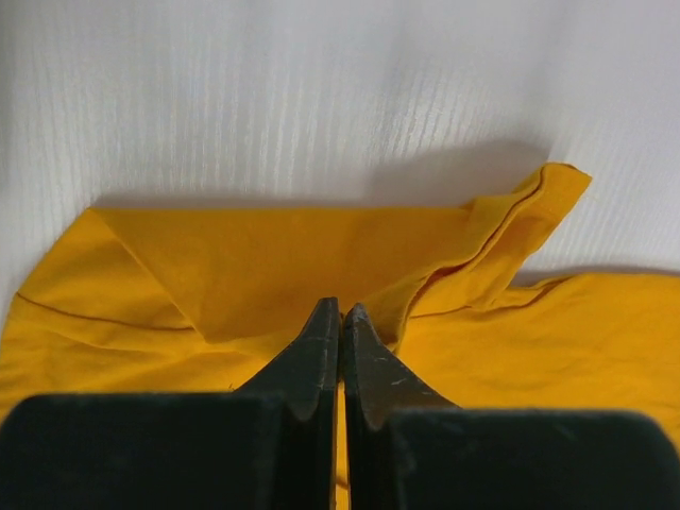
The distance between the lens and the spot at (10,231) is 0.18 m.
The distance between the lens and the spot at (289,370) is 0.09 m.
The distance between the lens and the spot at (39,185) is 0.17 m.
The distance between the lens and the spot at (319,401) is 0.07 m.
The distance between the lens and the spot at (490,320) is 0.23 m.
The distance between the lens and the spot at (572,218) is 0.22 m.
